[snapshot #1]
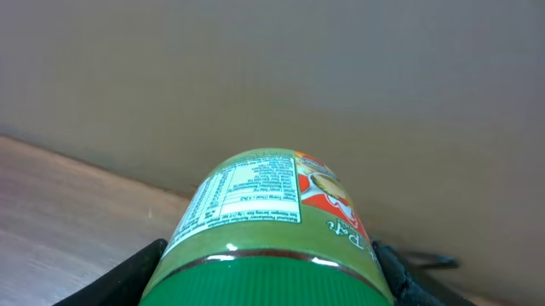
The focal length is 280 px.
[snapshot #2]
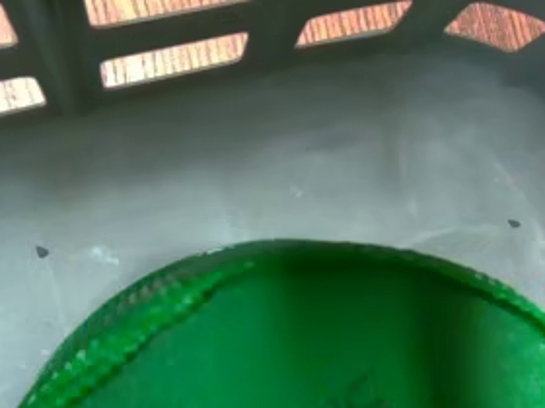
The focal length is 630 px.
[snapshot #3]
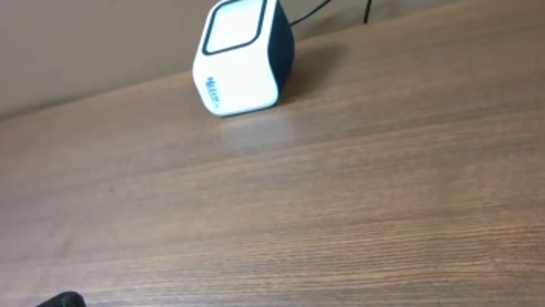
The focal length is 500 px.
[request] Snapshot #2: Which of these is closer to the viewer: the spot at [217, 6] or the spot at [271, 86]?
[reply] spot at [217, 6]
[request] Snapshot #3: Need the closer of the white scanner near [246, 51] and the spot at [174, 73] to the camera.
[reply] white scanner near [246, 51]
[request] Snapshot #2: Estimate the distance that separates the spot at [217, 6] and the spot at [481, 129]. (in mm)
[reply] 77
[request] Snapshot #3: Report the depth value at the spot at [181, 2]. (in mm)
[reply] 663
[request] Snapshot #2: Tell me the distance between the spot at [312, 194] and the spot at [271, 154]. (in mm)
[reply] 13
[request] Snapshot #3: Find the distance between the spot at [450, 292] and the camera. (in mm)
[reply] 262
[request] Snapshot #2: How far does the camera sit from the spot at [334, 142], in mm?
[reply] 144
